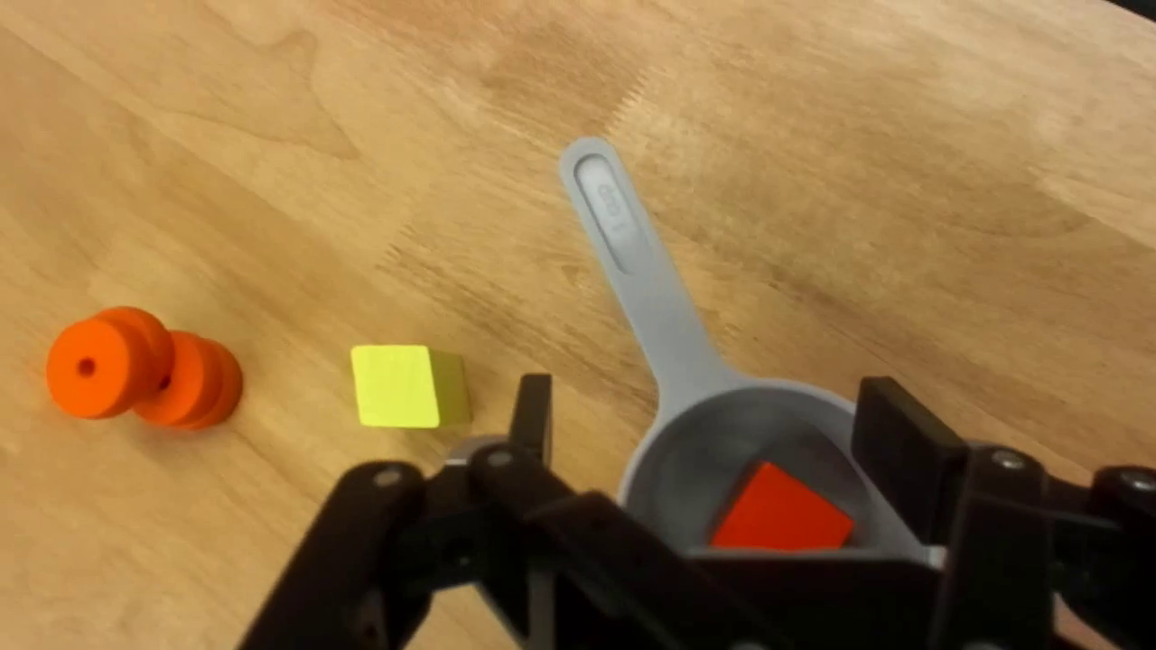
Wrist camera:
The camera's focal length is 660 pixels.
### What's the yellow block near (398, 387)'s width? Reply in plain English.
The yellow block near (398, 387) measures 1.1 inches across.

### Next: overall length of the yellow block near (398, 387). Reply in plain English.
From one end to the other, the yellow block near (398, 387) is roughly 1.6 inches.

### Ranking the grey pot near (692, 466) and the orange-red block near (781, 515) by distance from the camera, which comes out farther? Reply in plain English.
Given the grey pot near (692, 466) and the orange-red block near (781, 515), the farther one from the lens is the grey pot.

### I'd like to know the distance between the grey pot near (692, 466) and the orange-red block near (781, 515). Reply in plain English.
The actual distance between the grey pot near (692, 466) and the orange-red block near (781, 515) is close to 1.6 inches.

